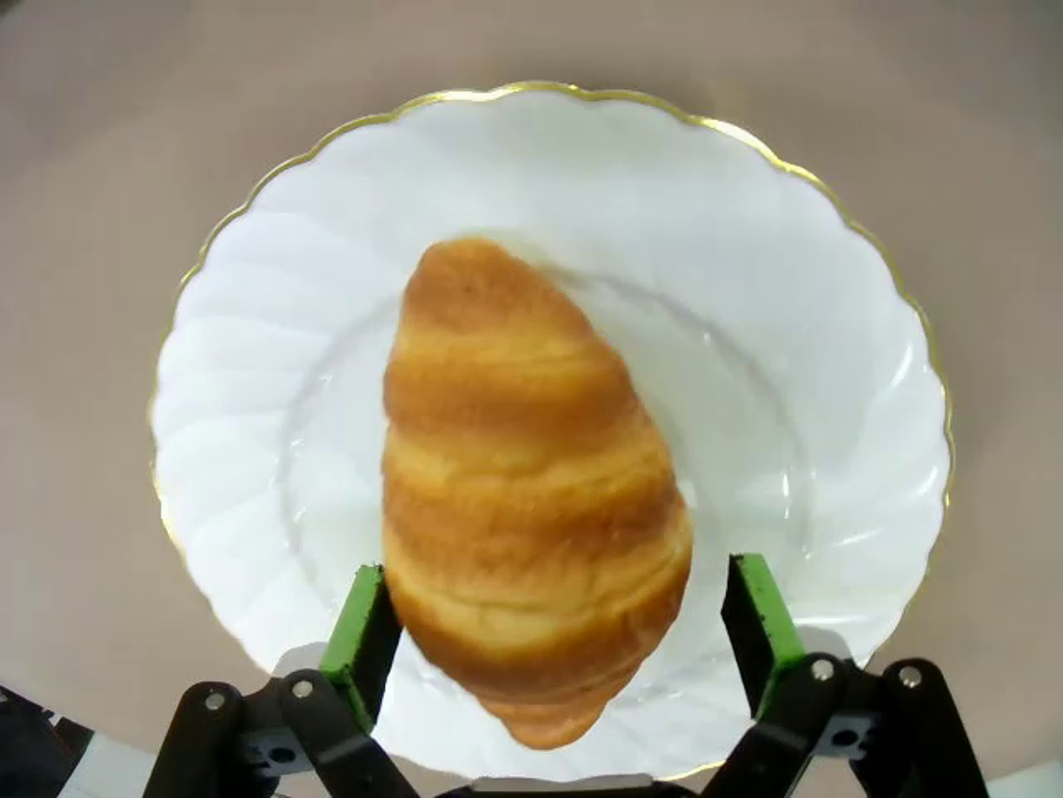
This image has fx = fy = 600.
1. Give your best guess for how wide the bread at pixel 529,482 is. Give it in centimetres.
6.2 centimetres, roughly.
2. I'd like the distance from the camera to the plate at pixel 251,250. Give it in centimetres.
Approximately 12.3 centimetres.
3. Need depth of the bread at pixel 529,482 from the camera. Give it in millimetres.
The depth is 107 millimetres.
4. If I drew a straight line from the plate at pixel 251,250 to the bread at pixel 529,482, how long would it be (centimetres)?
About 8.2 centimetres.
